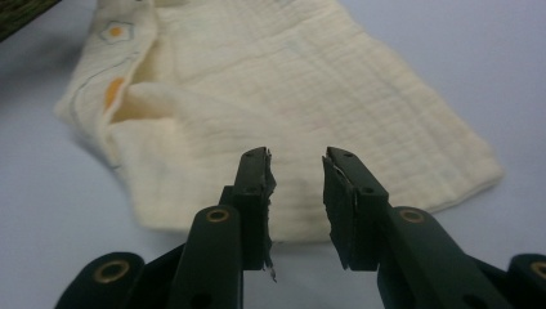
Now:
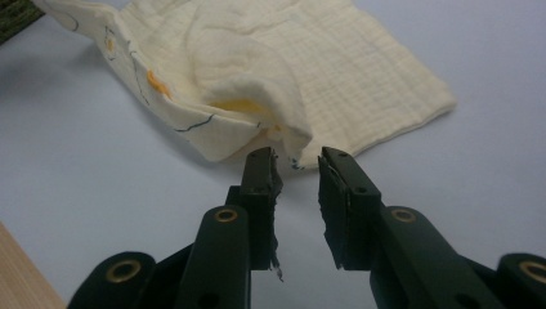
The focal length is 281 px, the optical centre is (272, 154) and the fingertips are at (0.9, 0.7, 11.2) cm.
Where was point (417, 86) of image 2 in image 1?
[450, 146]
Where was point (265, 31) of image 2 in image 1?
[255, 62]
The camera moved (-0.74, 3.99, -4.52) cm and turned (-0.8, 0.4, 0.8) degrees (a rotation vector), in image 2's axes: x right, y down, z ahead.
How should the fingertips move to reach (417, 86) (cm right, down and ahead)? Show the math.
In image 1: (450, 146)
Lens distortion: small
With the camera's turn undone = (450, 146) rotated by (0.8, -0.4, -0.8) degrees = (447, 140)
Parallax in y = 140 - 86 = 54 px
Pixels from centre = 140 - 154 = -14 px
Depth = (focal length × move down - pixels from centre × move ahead) / parallax = (281 × 3.99 - (-14) × (-4.52)) / 54 = (1121.19 - 63.28) / 54 = 1057.91 / 54 = 19.6 cm
Right of the camera = (x - centre x) × depth / focal length = (417 - 272) × 19.6 / 281 = 10.1 cm
Down from the camera = (y - centre y) × depth / focal length = (86 - 154) × 19.6 / 281 = -4.7 cm
From the fingertips = (right, down, depth) - fingertips = (10.1, -4.7, 19.6) - (0.9, 0.7, 11.2) = (9.2, -5.4, 8.4) cm
Between the fingers? no
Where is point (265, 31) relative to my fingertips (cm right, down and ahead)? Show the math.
In image 1: (255, 62)
Lens distortion: small
With the camera's turn undone = (255, 62) rotated by (0.8, -0.4, -0.8) degrees = (252, 58)
Parallax in y = 58 - 31 = 27 px
Pixels from centre = 58 - 154 = -96 px
Depth = (focal length × move down - pixels from centre × move ahead) / parallax = (281 × 3.99 - (-96) × (-4.52)) / 27 = (1121.19 - 433.92) / 27 = 687.27 / 27 = 25.5 cm
Right of the camera = (x - centre x) × depth / focal length = (265 - 272) × 25.5 / 281 = -0.6 cm
Down from the camera = (y - centre y) × depth / focal length = (31 - 154) × 25.5 / 281 = -11.2 cm
From the fingertips = (right, down, depth) - fingertips = (-0.6, -11.2, 25.5) - (0.9, 0.7, 11.2) = (-1.5, -11.9, 14.3) cm
Between the fingers? no
